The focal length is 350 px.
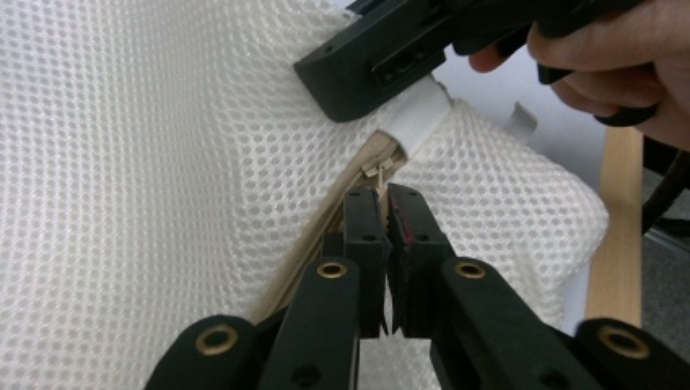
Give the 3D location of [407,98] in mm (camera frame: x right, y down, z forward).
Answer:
(23, -36, 131)

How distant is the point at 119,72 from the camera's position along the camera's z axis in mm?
161

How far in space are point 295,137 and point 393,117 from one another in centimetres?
3.7

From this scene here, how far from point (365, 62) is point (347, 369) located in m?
0.082

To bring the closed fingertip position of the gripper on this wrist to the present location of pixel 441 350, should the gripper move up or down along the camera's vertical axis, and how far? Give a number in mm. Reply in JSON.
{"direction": "down", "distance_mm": 24}

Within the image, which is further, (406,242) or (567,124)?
(567,124)

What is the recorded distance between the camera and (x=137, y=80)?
161mm

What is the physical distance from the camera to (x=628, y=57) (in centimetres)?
10.0

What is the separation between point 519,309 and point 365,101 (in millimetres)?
72

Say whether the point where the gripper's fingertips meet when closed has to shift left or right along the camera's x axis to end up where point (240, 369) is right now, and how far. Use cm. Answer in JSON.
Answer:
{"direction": "left", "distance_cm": 2.5}

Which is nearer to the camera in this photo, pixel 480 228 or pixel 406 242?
pixel 406 242

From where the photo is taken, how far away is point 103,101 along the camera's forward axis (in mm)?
159

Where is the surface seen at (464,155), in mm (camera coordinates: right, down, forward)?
(46, -15, 135)

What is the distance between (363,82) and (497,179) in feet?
0.216

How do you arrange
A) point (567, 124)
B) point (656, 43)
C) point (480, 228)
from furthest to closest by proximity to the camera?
point (567, 124) > point (480, 228) > point (656, 43)

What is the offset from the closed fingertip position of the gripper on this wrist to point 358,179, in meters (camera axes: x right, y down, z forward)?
(-0.005, -0.013, 0.012)

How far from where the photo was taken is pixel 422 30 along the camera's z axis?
0.317ft

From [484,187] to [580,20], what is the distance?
61mm

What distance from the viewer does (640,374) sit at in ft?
0.172

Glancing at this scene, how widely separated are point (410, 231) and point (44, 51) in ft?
0.567

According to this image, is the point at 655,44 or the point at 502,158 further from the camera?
the point at 502,158

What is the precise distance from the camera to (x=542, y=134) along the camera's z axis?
8.49 inches

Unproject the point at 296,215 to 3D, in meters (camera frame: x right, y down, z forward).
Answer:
(-0.016, 0.007, 0.121)

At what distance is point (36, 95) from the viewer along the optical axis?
0.146 meters

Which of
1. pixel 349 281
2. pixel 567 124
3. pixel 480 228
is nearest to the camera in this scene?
pixel 349 281

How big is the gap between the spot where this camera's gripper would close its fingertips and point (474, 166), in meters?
0.049

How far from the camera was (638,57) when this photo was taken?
0.100m
